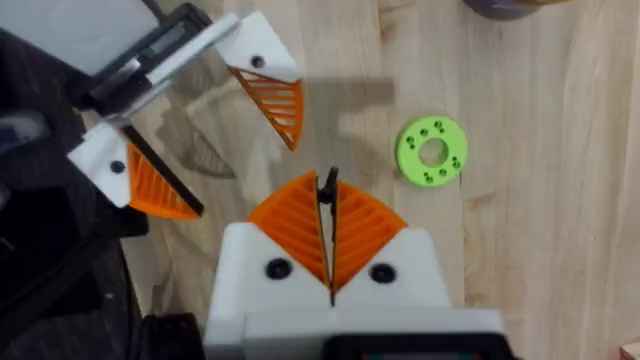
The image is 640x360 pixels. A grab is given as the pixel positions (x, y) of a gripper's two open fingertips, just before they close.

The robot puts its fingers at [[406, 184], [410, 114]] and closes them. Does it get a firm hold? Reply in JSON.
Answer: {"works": true}

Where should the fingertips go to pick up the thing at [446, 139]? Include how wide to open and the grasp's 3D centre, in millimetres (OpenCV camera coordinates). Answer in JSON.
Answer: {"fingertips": [[429, 147], [450, 111]], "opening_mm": 51, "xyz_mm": [144, -56, 458]}

